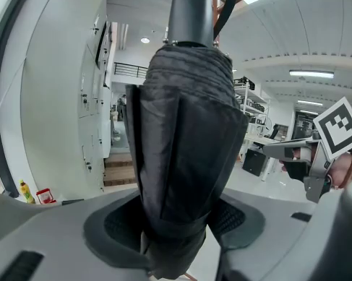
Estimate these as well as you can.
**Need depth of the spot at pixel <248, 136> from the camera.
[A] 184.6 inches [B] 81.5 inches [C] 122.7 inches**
B

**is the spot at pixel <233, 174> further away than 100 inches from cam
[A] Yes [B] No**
B

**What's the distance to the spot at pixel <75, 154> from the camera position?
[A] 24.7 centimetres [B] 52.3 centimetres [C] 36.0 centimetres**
B

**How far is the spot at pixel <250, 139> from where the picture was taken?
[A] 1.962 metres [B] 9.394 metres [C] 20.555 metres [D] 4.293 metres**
A

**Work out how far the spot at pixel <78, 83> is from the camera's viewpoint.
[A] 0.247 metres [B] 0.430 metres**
B

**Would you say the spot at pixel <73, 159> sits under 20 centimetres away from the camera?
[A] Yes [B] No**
B

